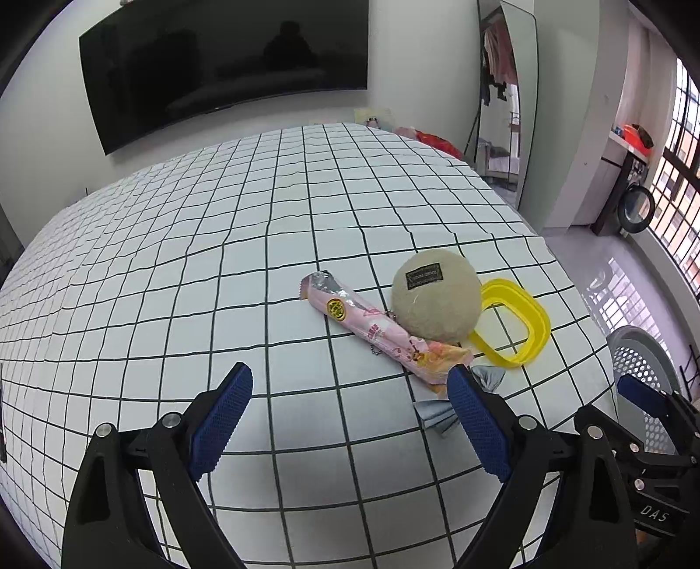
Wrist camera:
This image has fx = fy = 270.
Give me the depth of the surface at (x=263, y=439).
0.146 meters.

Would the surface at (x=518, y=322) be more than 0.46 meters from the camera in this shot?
Nope.

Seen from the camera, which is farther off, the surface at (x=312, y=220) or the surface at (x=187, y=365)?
The surface at (x=312, y=220).

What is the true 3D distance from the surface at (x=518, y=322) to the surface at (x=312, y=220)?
0.227 meters.

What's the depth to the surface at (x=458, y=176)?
0.358 meters.

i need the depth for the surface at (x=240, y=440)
0.143 meters.

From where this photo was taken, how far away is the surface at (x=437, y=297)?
0.159 meters.

